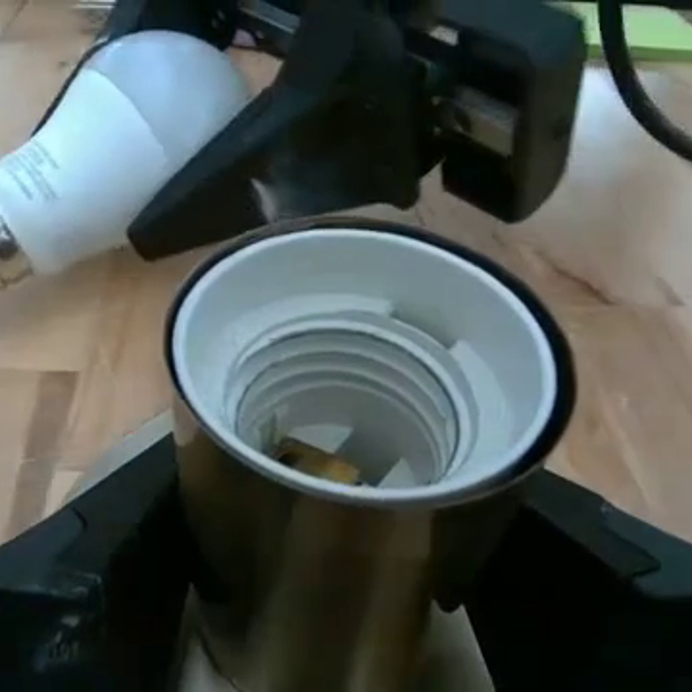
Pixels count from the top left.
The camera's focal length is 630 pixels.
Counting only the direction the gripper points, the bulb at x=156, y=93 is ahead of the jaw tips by 77 mm.
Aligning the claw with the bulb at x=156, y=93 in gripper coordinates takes 39 mm to the left and 63 mm up.
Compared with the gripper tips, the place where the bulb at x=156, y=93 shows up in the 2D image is higher.
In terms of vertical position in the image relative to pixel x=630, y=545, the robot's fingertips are further up.
